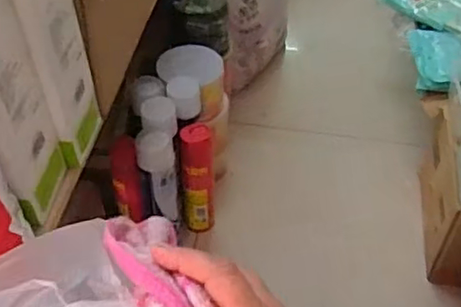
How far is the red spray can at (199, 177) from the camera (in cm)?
118.0
